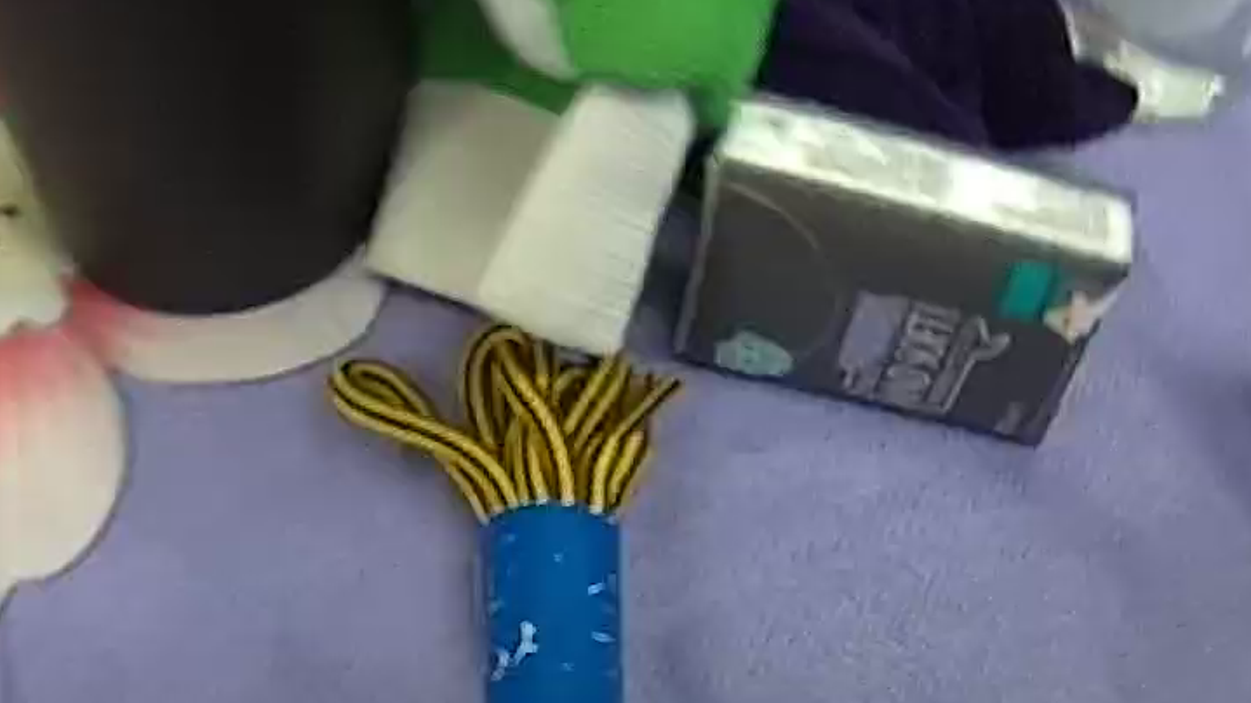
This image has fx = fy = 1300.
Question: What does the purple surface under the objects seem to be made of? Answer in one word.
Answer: Fabric

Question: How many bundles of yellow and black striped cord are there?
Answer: Just one

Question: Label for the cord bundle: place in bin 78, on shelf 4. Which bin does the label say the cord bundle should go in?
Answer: The label says it should go in bin 78.

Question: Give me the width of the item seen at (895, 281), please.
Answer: 6.3 centimetres

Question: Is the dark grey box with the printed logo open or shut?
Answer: It is shut

